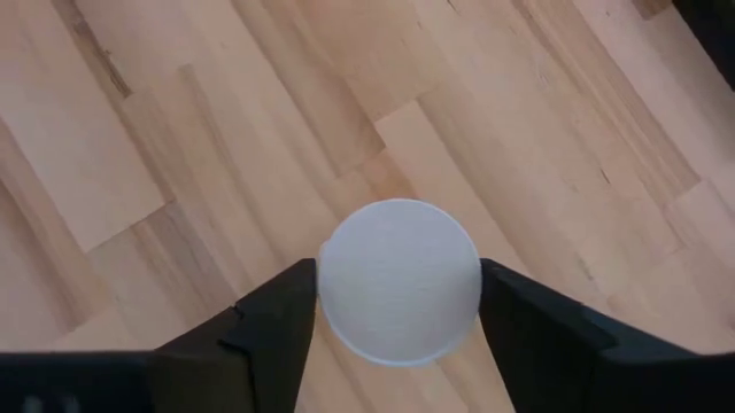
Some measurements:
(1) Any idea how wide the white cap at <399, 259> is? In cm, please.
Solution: 4 centimeters
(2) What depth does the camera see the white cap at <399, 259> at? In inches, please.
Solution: 4 inches
